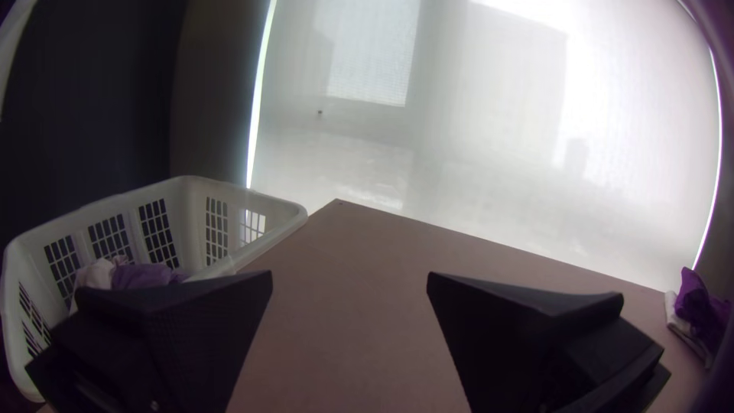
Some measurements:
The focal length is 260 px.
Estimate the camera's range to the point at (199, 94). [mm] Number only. 810
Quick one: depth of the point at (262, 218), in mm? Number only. 534
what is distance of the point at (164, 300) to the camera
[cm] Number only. 5.0
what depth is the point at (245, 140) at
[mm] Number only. 781
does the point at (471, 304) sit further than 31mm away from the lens Yes.
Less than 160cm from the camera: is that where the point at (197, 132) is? Yes.
